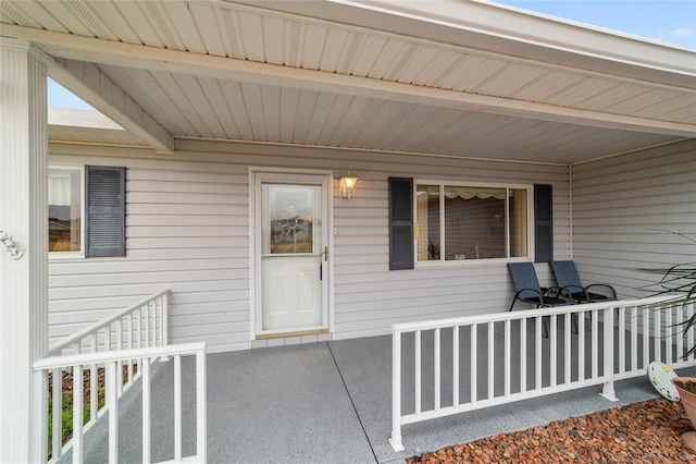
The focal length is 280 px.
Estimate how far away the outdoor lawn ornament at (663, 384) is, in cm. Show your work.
Opposite edges: (663, 363), (663, 397)
True size ≈ 29.0 cm
Apparent size = 397 − 363 = 34 px
Depth = focal length × true size / apparent size = 280 × 29.0 / 34 = 238.8 cm
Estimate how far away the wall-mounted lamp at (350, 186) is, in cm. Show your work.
Opposite edges: (348, 176), (349, 199)
True size ≈ 30.1 cm
Apparent size = √((349 − 348)² + (199 − 176)²) = 23 px
Depth = focal length × true size / apparent size = 280 × 30.1 / 23 = 366.4 cm
